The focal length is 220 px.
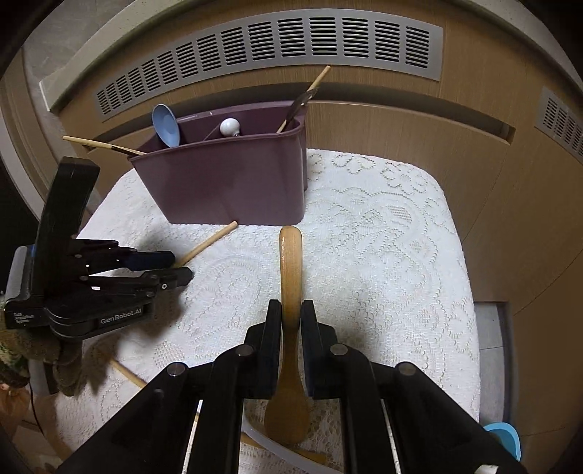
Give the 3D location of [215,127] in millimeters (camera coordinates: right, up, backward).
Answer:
(-87, 139, -224)

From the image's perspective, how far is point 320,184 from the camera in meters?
0.27

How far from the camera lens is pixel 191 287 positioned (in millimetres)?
198

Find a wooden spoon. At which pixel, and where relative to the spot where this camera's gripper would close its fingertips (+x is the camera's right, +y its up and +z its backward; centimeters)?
(290,262), offset (-0.1, 3.0, 2.4)

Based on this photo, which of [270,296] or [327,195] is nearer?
[270,296]

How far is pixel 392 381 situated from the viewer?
0.06 meters

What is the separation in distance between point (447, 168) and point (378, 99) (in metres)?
0.15

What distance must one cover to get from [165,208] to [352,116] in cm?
26.3

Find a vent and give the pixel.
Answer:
[255,47]

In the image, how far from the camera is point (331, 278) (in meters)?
0.19

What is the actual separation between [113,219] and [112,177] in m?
0.24

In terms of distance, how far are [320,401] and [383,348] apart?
6.1 centimetres

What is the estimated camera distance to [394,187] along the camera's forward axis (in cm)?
25.5

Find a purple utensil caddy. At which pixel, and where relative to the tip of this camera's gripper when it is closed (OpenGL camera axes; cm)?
(233,186), offset (-5.4, 9.5, -7.2)

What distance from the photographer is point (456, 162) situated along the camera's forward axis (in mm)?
254

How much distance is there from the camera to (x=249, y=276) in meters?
0.20

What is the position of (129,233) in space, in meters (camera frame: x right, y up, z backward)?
(-0.228, 0.021, -0.260)

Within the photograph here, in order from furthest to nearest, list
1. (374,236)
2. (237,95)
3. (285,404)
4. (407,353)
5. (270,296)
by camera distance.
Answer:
(237,95) > (374,236) > (270,296) > (407,353) > (285,404)

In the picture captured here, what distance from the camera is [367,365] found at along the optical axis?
6.7 cm

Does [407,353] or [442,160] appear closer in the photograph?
[407,353]
